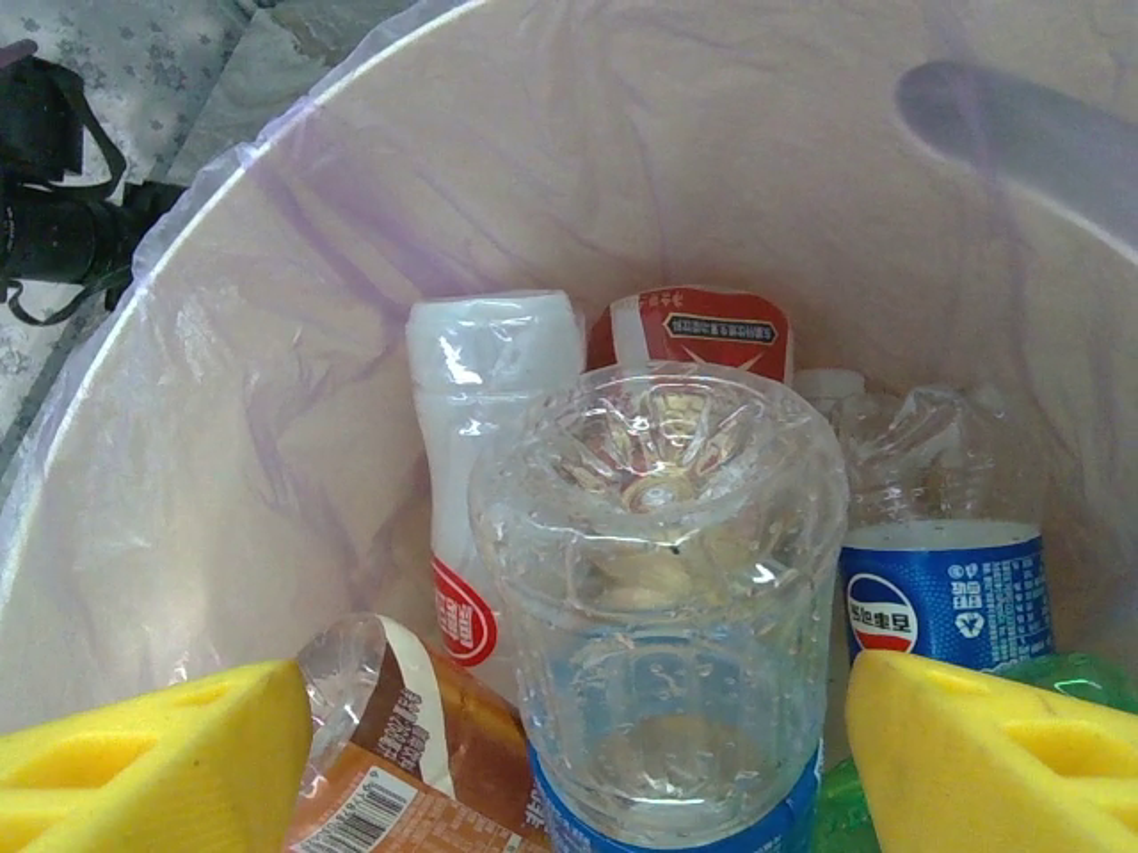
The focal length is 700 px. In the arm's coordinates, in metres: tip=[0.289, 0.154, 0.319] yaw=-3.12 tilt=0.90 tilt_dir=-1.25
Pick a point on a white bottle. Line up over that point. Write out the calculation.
White bottle: at (488, 354)
Going straight down, the gripper lands at: (662, 698)
Offset right in the picture ≈ -0.051 m
Offset up in the picture ≈ 0.097 m
Picture right, in the arm's axes = (cos(yaw), sin(yaw)) = (cos(-3.12), sin(-3.12)) = (-1.000, -0.022)
Picture up, in the arm's axes = (-sin(yaw), cos(yaw)) = (0.022, -1.000)
Move = offset right × picture right + offset up × picture up = -0.051 × (-1.000, -0.022) + 0.097 × (0.022, -1.000) = (0.053, -0.096) m
Goal = tip + move = (0.289, 0.154) + (0.053, -0.096) = (0.342, 0.058) m
Distance to move = √(0.053² + (-0.096)²) = 0.110 m
Lined up already (within 0.02 m)? 0.110 ≥ 0.02, so no
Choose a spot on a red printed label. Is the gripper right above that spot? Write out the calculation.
Red printed label: at (468, 626)
Going straight down, the gripper lands at: (662, 698)
Offset right in the picture ≈ -0.074 m
Offset up in the picture ≈ 0.025 m
Picture right, in the arm's axes = (cos(yaw), sin(yaw)) = (cos(-3.12), sin(-3.12)) = (-1.000, -0.022)
Picture up, in the arm's axes = (-sin(yaw), cos(yaw)) = (0.022, -1.000)
Move = offset right × picture right + offset up × picture up = -0.074 × (-1.000, -0.022) + 0.025 × (0.022, -1.000) = (0.075, -0.023) m
Goal = tip + move = (0.289, 0.154) + (0.075, -0.023) = (0.364, 0.131) m
Distance to move = √(0.075² + (-0.023)²) = 0.078 m
Lined up (within 0.02 m)? 0.078 ≥ 0.02, so no
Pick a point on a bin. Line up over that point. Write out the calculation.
Bin: at (895, 167)
Going straight down, the gripper lands at: (662, 698)
Offset right in the picture ≈ 0.065 m
Offset up in the picture ≈ 0.123 m
Picture right, in the arm's axes = (cos(yaw), sin(yaw)) = (cos(-3.12), sin(-3.12)) = (-1.000, -0.022)
Picture up, in the arm's axes = (-sin(yaw), cos(yaw)) = (0.022, -1.000)
Move = offset right × picture right + offset up × picture up = 0.065 × (-1.000, -0.022) + 0.123 × (0.022, -1.000) = (-0.062, -0.124) m
Goal = tip + move = (0.289, 0.154) + (-0.062, -0.124) = (0.227, 0.030) m
Distance to move = √((-0.062)² + (-0.124)²) = 0.139 m
Lined up already (within 0.02 m)? 0.139 ≥ 0.02, so no
